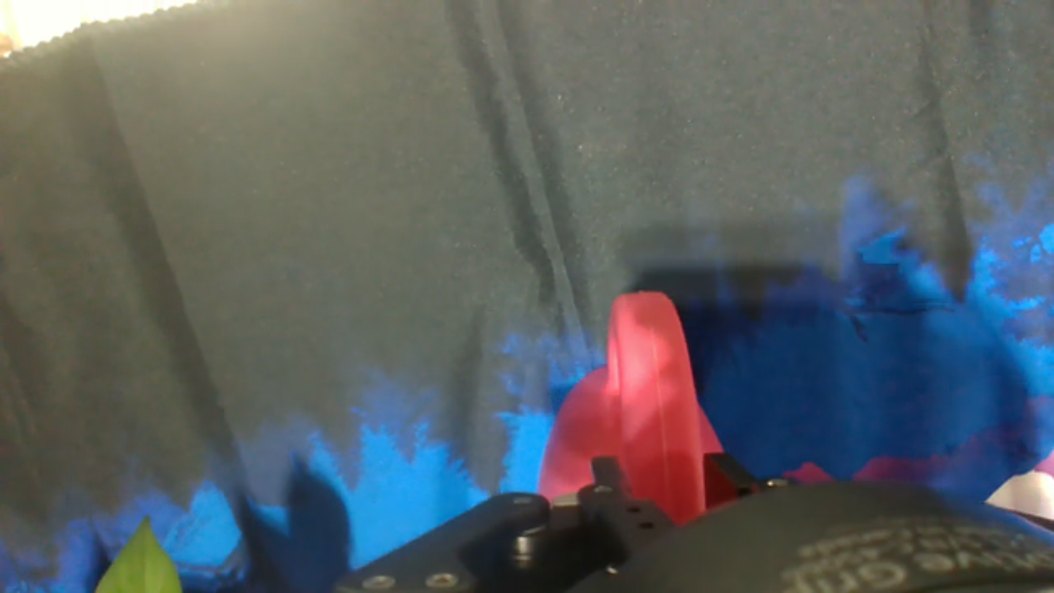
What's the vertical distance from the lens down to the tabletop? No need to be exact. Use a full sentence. The lens's height over the tabletop is 41 cm.
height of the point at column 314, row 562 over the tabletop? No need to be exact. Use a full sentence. The point at column 314, row 562 is 0 cm above the tabletop.
